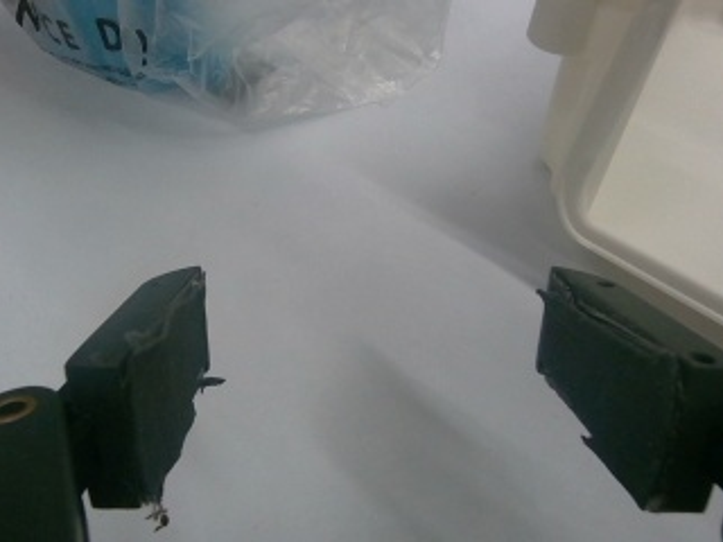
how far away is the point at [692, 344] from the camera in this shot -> ~7.1 centimeters.
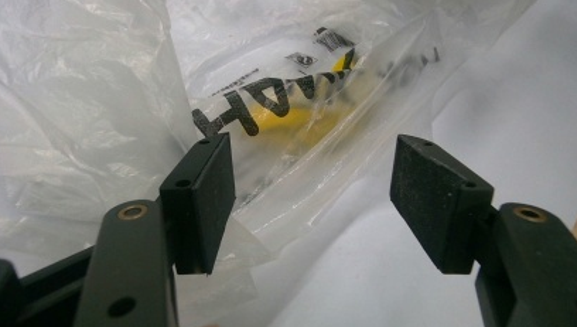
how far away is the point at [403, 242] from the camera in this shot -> ~17.0 centimeters.
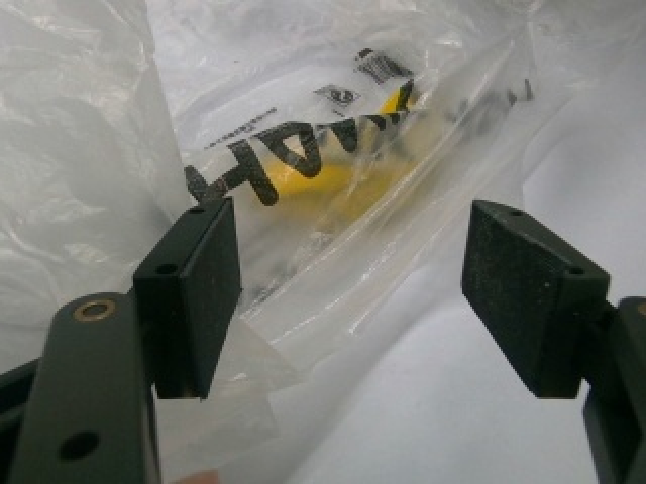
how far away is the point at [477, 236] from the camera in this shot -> ~10.3 centimeters.
